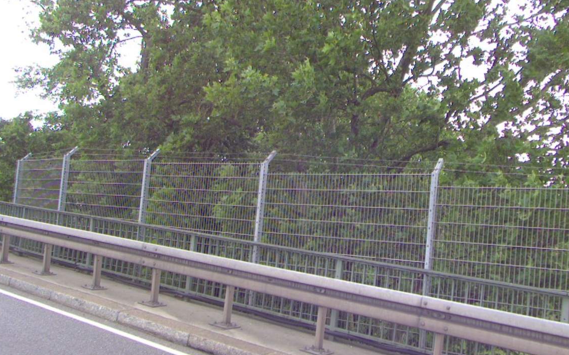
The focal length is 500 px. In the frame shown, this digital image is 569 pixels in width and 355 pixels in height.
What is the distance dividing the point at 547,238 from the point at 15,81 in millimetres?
21287

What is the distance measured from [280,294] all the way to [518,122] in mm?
3852

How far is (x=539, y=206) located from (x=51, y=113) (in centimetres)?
1833

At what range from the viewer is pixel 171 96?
12.5 metres

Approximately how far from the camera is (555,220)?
5767 mm

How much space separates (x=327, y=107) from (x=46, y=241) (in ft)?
16.3

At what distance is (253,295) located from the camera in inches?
272

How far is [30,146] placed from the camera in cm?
1619

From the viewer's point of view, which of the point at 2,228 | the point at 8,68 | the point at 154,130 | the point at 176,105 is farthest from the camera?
the point at 8,68

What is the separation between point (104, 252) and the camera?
24.1ft

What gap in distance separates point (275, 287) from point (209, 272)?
1065mm

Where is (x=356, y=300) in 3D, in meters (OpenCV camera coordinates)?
(0.75, 1.23, 5.00)

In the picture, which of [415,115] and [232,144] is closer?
[415,115]

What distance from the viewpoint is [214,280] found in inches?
238

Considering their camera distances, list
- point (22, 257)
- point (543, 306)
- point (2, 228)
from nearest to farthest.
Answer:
point (543, 306) < point (2, 228) < point (22, 257)

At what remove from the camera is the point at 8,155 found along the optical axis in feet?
54.1

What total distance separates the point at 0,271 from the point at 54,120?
12.0 m

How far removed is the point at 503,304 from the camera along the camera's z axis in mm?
5953

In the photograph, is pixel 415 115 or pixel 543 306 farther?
pixel 415 115

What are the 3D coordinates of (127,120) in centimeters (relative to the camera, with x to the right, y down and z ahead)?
(-392, -136, 1294)

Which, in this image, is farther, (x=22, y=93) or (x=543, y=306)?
(x=22, y=93)

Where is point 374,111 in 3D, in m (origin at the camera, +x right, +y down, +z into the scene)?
(1.31, -0.91, 7.17)

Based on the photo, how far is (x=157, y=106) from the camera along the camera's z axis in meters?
14.3
